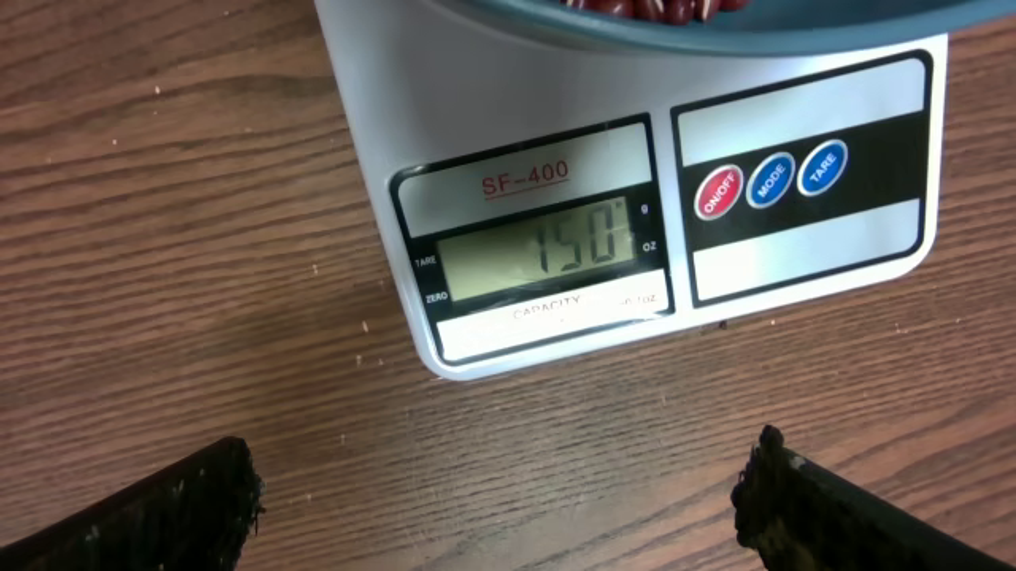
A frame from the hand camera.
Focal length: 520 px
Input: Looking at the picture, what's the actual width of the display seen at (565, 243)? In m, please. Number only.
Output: 0.017
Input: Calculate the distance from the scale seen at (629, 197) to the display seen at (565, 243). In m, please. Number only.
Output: 0.021
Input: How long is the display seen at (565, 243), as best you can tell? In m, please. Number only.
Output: 0.051
